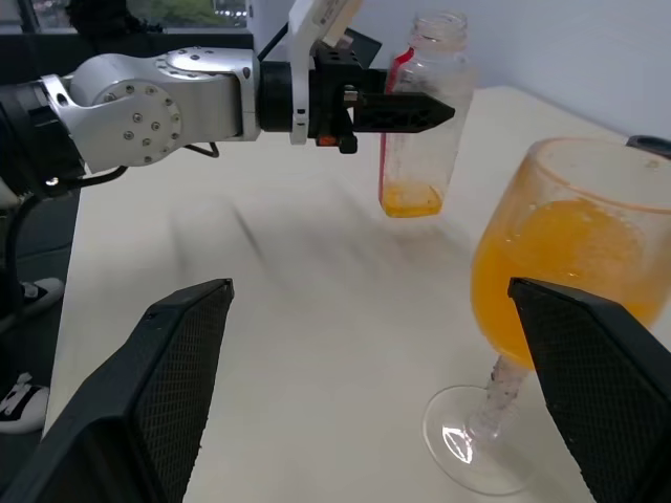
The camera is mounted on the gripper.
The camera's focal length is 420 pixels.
How much greater is the camera distance to pixel (315, 190) than to pixel (57, 189) in cm? Format: JSON
Answer:
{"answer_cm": 20.8}
In the actual world, pixel (191, 339) is how far from pixel (542, 92) in cm? Format: JSON
Answer:
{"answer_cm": 87.2}
Does the camera see pixel (491, 484) at a greater distance than pixel (331, 275)? Format: JSON
Answer:
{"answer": false}
What distance separates pixel (191, 339) from the camera in cm? Format: JSON
Answer:
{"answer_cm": 7.6}
does the camera sit more than 30 cm from pixel (542, 92)
Format: JSON
Answer:
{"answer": true}
What's the camera's distance to pixel (25, 186) in cm? Format: JSON
Answer:
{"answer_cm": 24.6}
what's the real distance pixel (331, 275) to pixel (57, 189)
(Unit: cm) Format: JSON
Answer:
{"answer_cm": 20.7}
